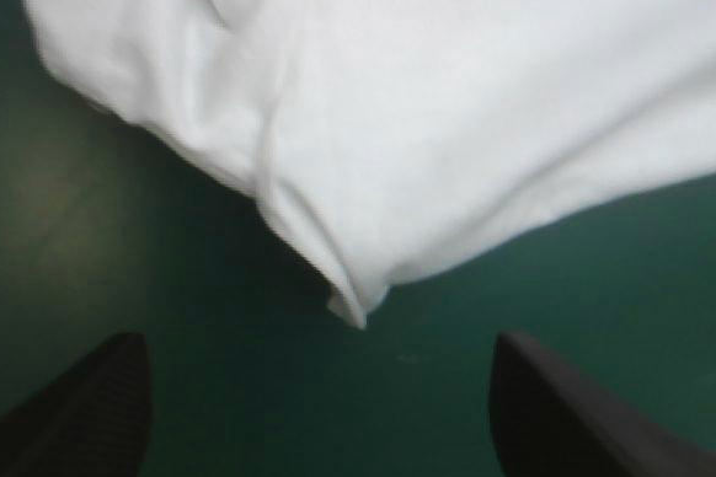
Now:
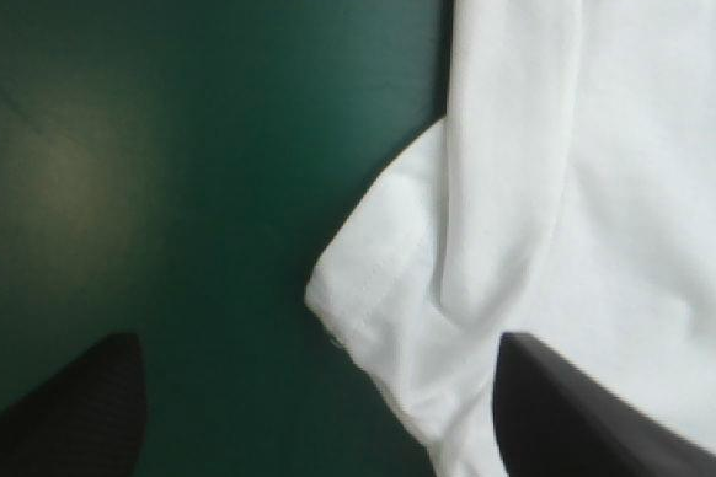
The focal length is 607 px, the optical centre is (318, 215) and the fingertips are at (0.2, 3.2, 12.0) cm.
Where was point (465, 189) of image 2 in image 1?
out of view
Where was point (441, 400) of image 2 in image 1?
[236, 122]
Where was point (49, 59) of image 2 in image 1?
out of view
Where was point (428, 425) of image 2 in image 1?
[230, 159]
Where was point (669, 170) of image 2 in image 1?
out of view
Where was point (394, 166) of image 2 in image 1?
out of view
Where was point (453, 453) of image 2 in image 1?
[267, 177]
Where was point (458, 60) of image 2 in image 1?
out of view
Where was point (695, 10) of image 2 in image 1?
out of view
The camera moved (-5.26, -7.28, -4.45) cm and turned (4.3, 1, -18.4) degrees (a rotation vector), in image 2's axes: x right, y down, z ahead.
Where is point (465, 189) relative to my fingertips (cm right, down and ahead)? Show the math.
Same point in image 1: out of view, so can't triangulate
Depth by eye ≈ 19.4 cm
Right of the camera = (x - centre x) * depth / focal length = (465 - 318) * 19.4 / 607 = 4.7 cm
Down from the camera = (y - centre y) * depth / focal length = (189 - 215) * 19.4 / 607 = -0.8 cm
Offset = (right, down, depth) - fingertips = (4.7, -0.8, 19.4) - (0.2, 3.2, 12.0) = (4.5, -4.0, 7.4) cm
Between the fingers? no
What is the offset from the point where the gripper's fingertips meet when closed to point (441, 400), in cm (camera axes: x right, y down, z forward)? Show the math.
Same point in image 1: (236, 122)
Lens distortion: small
With the camera's turn undone = (236, 122) rotated by (-4.3, -1, 18.4) degrees = (252, 145)
Parallax in y = 145 - 400 = -255 px
Pixels from centre = 145 - 215 = -70 px
Depth = (focal length * move down - pixels from centre * move ahead) / parallax = (607 * (-7.28) - (-70) * (-4.45)) / (-255) = (-4418.96 - 311.5) / (-255) = -4730.46 / (-255) = 18.6 cm
Right of the camera = (x - centre x) * depth / focal length = (441 - 318) * 18.6 / 607 = 3.8 cm
Down from the camera = (y - centre y) * depth / focal length = (400 - 215) * 18.6 / 607 = 5.7 cm
Offset = (right, down, depth) - fingertips = (3.8, 5.7, 18.6) - (0.2, 3.2, 12.0) = (3.6, 2.5, 6.6) cm
Between the fingers? no
